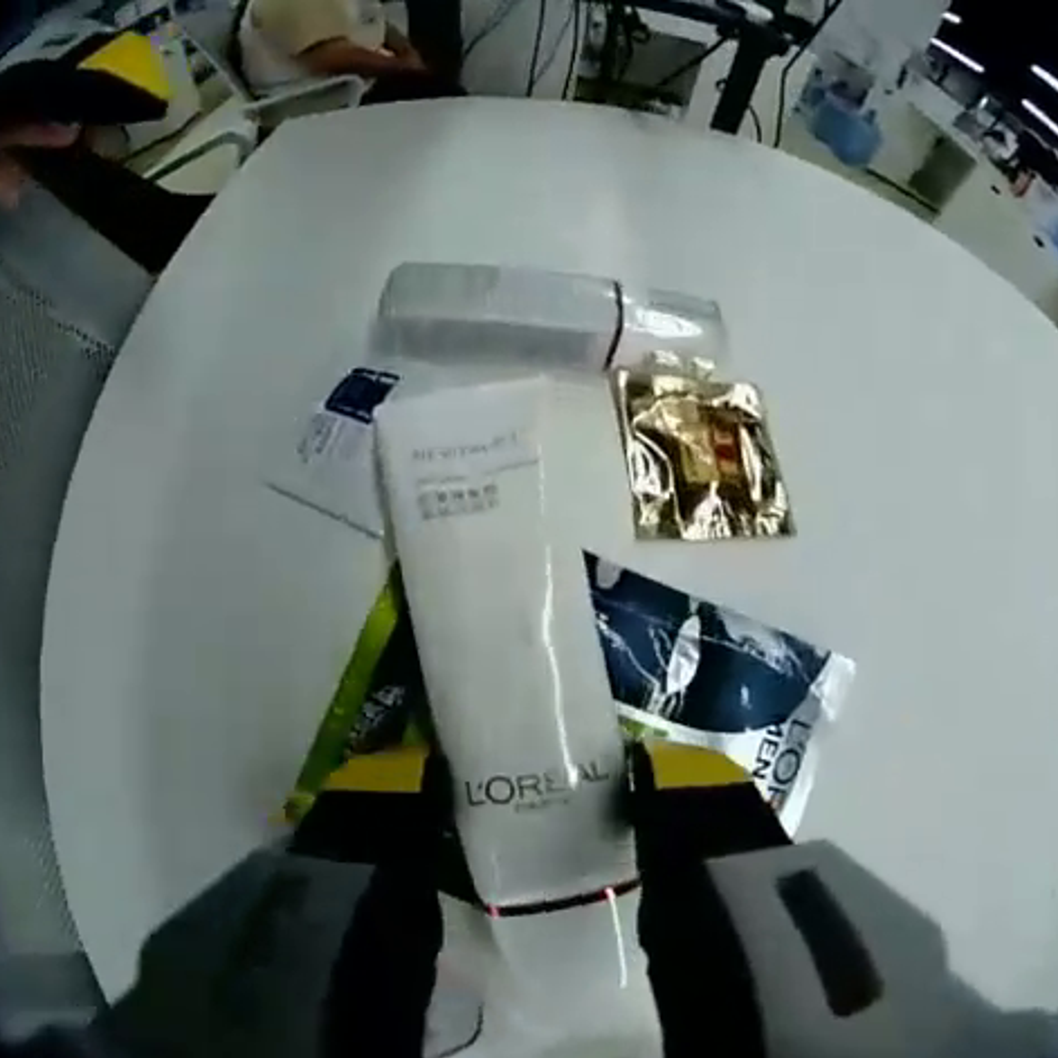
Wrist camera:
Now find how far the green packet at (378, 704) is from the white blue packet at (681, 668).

9.2 cm

